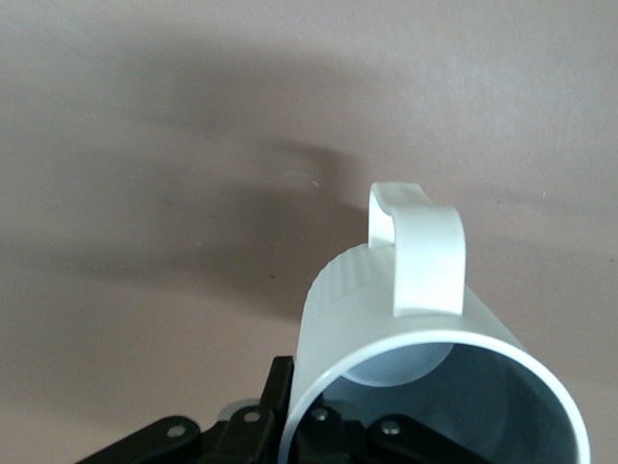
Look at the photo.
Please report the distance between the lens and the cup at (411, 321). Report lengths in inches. 4.2 in, roughly.
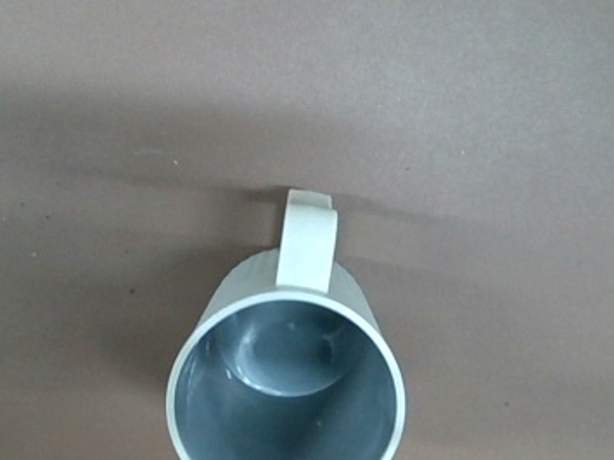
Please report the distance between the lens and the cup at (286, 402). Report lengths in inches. 12.7 in, roughly.
